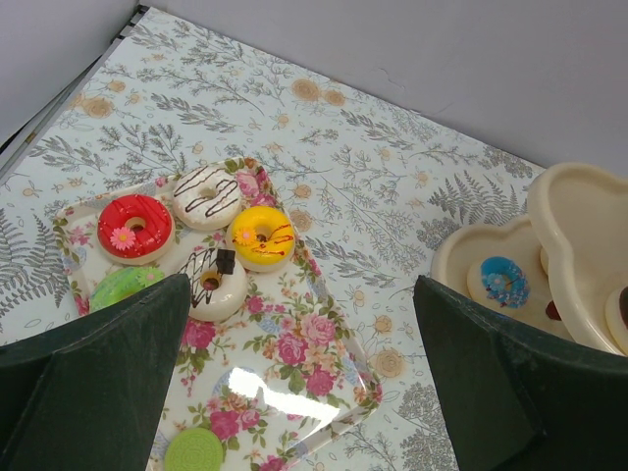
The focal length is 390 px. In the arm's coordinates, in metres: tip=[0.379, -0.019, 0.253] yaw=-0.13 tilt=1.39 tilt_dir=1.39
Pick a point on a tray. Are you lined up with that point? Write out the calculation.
Tray: pixel (278, 377)
Where the gripper would land if it went straight down: (238, 377)
Gap right in the image ≈ 0.036 m
Gap up in the image ≈ 0.002 m
Image right, in the arm's axes = (cos(yaw), sin(yaw)) = (cos(-0.13), sin(-0.13)) = (0.992, -0.130)
Image up, in the arm's axes = (-sin(yaw), cos(yaw)) = (0.130, 0.992)
Move = gap right × image right + gap up × image up = 0.036 × (0.992, -0.130) + 0.002 × (0.130, 0.992) = (0.036, -0.003) m
Goal = tip + move = (0.379, -0.019) + (0.036, -0.003) = (0.415, -0.022) m
Length of the move = √(0.036² + (-0.003)²) = 0.036 m
Lined up (within 0.02 m)? 0.036 ≥ 0.02, so no
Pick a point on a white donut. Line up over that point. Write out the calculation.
White donut: pixel (208, 195)
Where the gripper would land if it went straight down: (238, 377)
Gap right in the image ≈ -0.049 m
Gap up in the image ≈ 0.163 m
Image right, in the arm's axes = (cos(yaw), sin(yaw)) = (cos(-0.13), sin(-0.13)) = (0.992, -0.130)
Image up, in the arm's axes = (-sin(yaw), cos(yaw)) = (0.130, 0.992)
Move = gap right × image right + gap up × image up = -0.049 × (0.992, -0.130) + 0.163 × (0.130, 0.992) = (-0.027, 0.168) m
Goal = tip + move = (0.379, -0.019) + (-0.027, 0.168) = (0.352, 0.149) m
Length of the move = √((-0.027)² + 0.168²) = 0.170 m
Lined up before the move (within 0.02 m)? 0.170 ≥ 0.02, so no
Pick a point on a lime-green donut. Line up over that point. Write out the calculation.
Lime-green donut: pixel (130, 280)
Where the gripper would land if it went straight down: (238, 377)
Gap right in the image ≈ -0.102 m
Gap up in the image ≈ 0.068 m
Image right, in the arm's axes = (cos(yaw), sin(yaw)) = (cos(-0.13), sin(-0.13)) = (0.992, -0.130)
Image up, in the arm's axes = (-sin(yaw), cos(yaw)) = (0.130, 0.992)
Move = gap right × image right + gap up × image up = -0.102 × (0.992, -0.130) + 0.068 × (0.130, 0.992) = (-0.092, 0.081) m
Goal = tip + move = (0.379, -0.019) + (-0.092, 0.081) = (0.287, 0.062) m
Length of the move = √((-0.092)² + 0.081²) = 0.123 m
Lined up before the move (within 0.02 m)? 0.123 ≥ 0.02, so no
